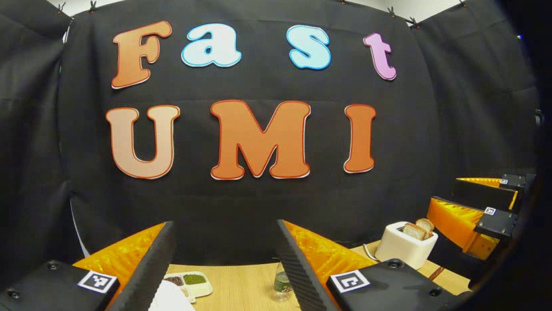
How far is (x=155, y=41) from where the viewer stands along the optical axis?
2.310ft

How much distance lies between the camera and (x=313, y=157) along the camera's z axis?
0.827 metres

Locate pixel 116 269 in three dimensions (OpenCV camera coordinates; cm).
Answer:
(-7.0, 6.6, 6.7)

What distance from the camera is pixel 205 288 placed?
0.519 metres

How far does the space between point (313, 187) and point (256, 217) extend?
0.255 metres

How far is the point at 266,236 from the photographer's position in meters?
0.799

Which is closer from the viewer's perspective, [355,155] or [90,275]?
[90,275]

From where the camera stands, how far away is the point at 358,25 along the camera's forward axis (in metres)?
0.912

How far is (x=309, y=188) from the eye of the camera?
827 millimetres

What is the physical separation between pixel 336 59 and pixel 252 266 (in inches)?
40.39

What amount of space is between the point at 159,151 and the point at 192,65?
0.419m

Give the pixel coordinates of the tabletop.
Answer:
[250, 310]

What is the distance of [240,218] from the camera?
778 mm

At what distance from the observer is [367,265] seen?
9.3 cm

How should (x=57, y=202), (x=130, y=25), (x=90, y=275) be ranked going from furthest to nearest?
(x=130, y=25), (x=57, y=202), (x=90, y=275)

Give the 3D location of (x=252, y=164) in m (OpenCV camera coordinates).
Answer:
(-0.083, 0.037, 0.772)

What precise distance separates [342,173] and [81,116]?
1.206 meters
